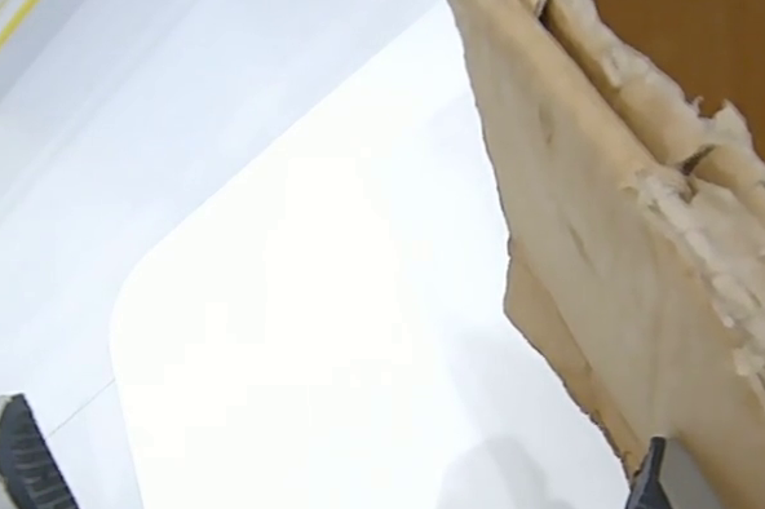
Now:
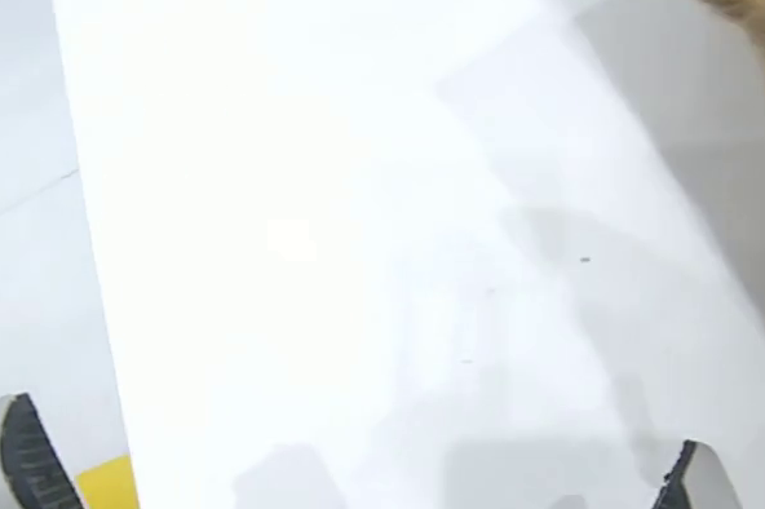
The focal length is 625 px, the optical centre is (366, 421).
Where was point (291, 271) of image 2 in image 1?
out of view
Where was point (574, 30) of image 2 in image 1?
[464, 381]
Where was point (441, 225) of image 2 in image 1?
out of view
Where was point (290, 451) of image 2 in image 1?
out of view
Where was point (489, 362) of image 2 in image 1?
out of view
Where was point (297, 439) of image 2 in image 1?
out of view
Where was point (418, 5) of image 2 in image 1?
[352, 363]
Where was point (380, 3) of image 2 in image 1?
[326, 361]
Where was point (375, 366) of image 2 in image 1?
out of view
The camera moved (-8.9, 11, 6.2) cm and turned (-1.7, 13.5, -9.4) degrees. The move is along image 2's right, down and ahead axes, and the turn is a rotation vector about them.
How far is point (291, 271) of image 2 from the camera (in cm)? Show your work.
In image 1: out of view, so can't triangulate
Estimated depth: about 20.5 cm
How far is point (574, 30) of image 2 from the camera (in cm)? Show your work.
In image 1: (464, 381)
Lens distortion: too large to triangulate
Estimated depth: about 20.6 cm
